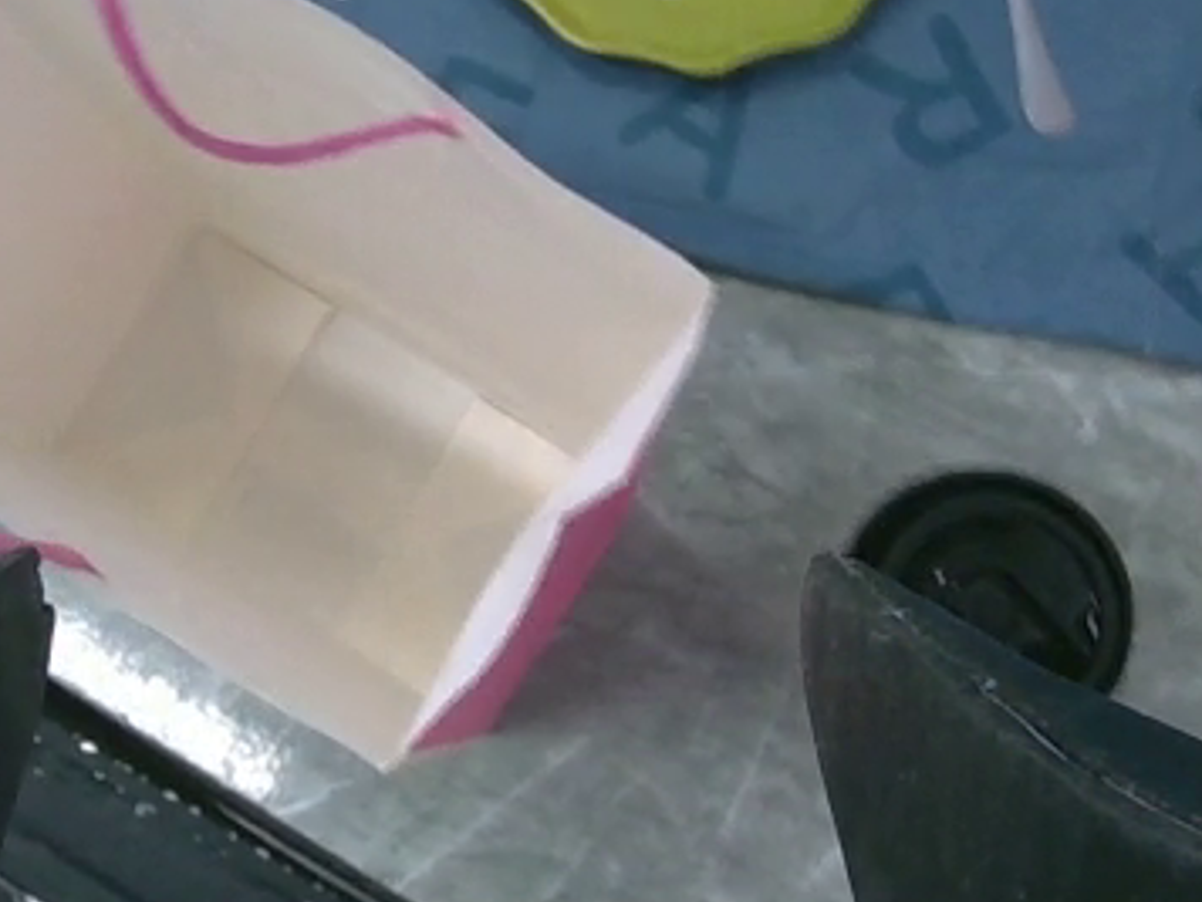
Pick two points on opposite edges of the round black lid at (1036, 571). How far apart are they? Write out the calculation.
True size ≈ 7.4 cm
Opposite edges: (905, 494), (1130, 626)
Size in pixels = sqrt((1130 - 905)^2 + (626 - 494)^2) = 261 px
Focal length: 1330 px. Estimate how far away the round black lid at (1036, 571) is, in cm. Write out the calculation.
Depth = focal length * true size / size in pixels = 1330 * 7.4 / 261 = 37.7 cm
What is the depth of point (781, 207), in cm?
52.1
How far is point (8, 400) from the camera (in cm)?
48.3
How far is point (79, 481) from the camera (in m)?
0.535
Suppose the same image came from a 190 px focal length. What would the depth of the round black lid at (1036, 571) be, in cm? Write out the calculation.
Depth = focal length * true size / size in pixels = 190 * 7.4 / 261 = 5.4 cm
